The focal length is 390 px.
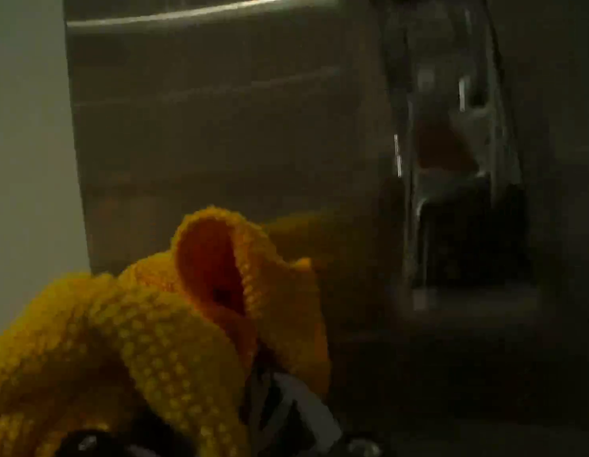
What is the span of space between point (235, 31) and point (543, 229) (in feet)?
0.293

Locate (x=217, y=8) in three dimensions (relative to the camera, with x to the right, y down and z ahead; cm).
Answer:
(-2.0, -6.3, 10.7)

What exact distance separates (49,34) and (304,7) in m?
0.185

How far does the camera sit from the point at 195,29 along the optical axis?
110 mm

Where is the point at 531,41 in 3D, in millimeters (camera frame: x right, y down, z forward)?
(50, -39, 80)

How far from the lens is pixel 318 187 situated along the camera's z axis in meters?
0.099

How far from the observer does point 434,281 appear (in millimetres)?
90

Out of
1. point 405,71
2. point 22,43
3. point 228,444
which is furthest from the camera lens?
point 22,43

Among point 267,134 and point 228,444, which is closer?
point 228,444

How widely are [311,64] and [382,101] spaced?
20 mm

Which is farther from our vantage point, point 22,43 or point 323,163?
point 22,43

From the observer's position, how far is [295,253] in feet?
0.339

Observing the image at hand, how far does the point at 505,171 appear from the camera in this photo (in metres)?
0.083

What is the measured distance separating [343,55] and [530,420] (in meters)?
0.094

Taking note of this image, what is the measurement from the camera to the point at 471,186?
0.086 m

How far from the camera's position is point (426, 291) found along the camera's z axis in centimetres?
9.1

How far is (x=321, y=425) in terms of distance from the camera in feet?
0.255

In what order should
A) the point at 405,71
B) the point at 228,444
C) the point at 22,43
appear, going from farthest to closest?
the point at 22,43
the point at 405,71
the point at 228,444

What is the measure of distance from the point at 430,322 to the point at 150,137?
0.097m

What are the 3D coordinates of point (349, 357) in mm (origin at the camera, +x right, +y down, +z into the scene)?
(15, 33, 99)

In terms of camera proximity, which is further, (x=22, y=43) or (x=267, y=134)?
(x=22, y=43)

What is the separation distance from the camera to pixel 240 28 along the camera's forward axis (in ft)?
0.343

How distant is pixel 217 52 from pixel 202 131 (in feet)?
0.073
